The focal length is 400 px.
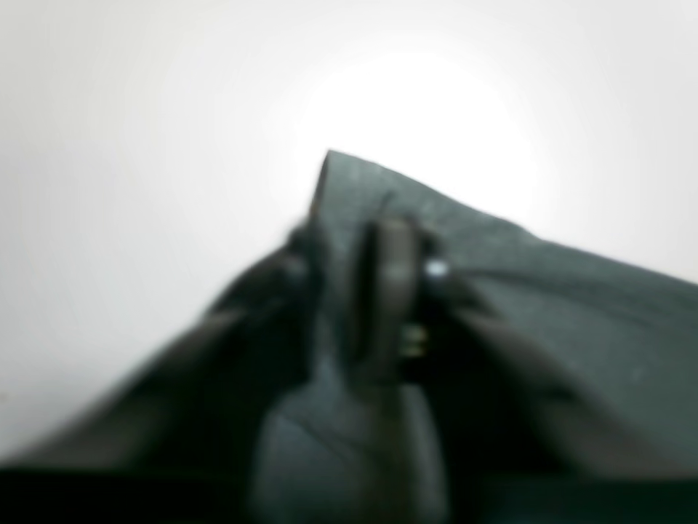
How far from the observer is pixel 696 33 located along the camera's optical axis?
12.3cm

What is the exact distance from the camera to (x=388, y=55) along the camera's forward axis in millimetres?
120

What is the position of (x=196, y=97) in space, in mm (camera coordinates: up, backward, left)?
(48, -116, 45)

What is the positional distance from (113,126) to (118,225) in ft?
0.096

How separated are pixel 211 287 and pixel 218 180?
0.031 m

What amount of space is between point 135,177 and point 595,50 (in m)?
0.144

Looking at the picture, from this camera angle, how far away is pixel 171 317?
4.41 inches

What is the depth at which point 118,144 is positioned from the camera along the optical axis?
115 millimetres

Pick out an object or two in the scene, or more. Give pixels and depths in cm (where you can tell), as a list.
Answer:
- t-shirt [606, 327]
- table [60, 145]: 11.5 cm

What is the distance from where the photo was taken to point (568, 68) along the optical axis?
122 millimetres

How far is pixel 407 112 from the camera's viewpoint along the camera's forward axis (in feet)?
0.391

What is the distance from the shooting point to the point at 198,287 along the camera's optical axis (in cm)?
11.3

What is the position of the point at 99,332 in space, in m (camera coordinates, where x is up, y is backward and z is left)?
(-0.020, -0.111, 0.070)

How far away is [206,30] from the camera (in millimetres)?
118

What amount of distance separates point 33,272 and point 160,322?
0.039 meters
